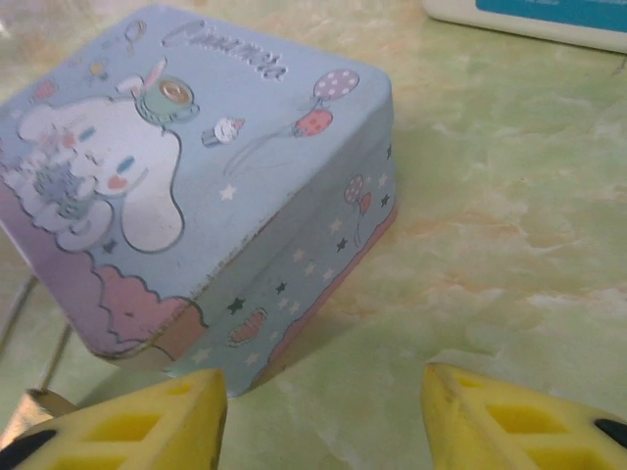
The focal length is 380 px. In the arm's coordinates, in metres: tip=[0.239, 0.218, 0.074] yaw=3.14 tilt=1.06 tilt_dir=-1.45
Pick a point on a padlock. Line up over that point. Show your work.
Padlock: pixel (40, 405)
Spot straight below the gripper: (362, 425)
Offset right in the picture ≈ -0.133 m
Offset up in the picture ≈ 0.012 m
Picture right, in the arm's axes = (cos(yaw), sin(yaw)) = (cos(3.14), sin(3.14)) = (-1.000, 0.002)
Picture up, in the arm's axes = (-sin(yaw), cos(yaw)) = (-0.002, -1.000)
Move = offset right × picture right + offset up × picture up = -0.133 × (-1.000, 0.002) + 0.012 × (-0.002, -1.000) = (0.133, -0.012) m
Target = tip + move = (0.239, 0.218) + (0.133, -0.012) = (0.372, 0.206) m
Distance to move = √(0.133² + (-0.012)²) = 0.134 m
Lined up to begin with (within 0.02 m)? 0.134 ≥ 0.02, so no
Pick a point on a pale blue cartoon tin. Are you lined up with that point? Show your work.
Pale blue cartoon tin: pixel (197, 168)
Spot straight below the gripper: (362, 425)
Offset right in the picture ≈ -0.040 m
Offset up in the picture ≈ 0.072 m
Picture right, in the arm's axes = (cos(yaw), sin(yaw)) = (cos(3.14), sin(3.14)) = (-1.000, 0.002)
Picture up, in the arm's axes = (-sin(yaw), cos(yaw)) = (-0.002, -1.000)
Move = offset right × picture right + offset up × picture up = -0.040 × (-1.000, 0.002) + 0.072 × (-0.002, -1.000) = (0.040, -0.072) m
Target = tip + move = (0.239, 0.218) + (0.040, -0.072) = (0.279, 0.146) m
Distance to move = √(0.040² + (-0.072)²) = 0.082 m
Lined up (within 0.02 m)? 0.082 ≥ 0.02, so no
